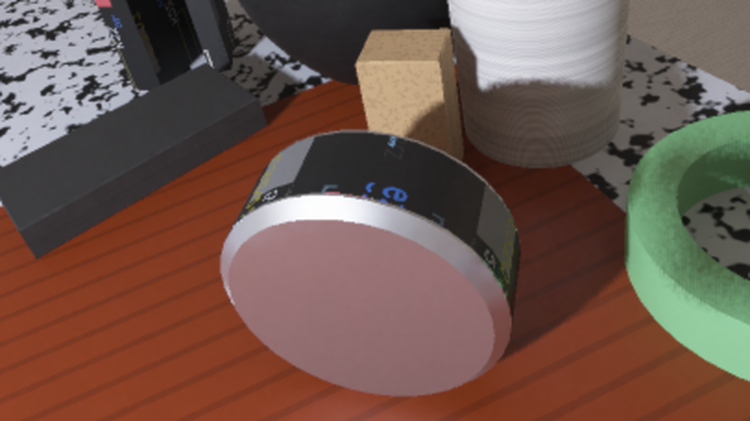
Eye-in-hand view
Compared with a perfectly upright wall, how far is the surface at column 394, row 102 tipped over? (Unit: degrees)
0
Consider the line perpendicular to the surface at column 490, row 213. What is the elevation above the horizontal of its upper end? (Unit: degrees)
31
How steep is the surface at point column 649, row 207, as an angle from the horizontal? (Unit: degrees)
0
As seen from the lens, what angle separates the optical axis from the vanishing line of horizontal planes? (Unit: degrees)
42
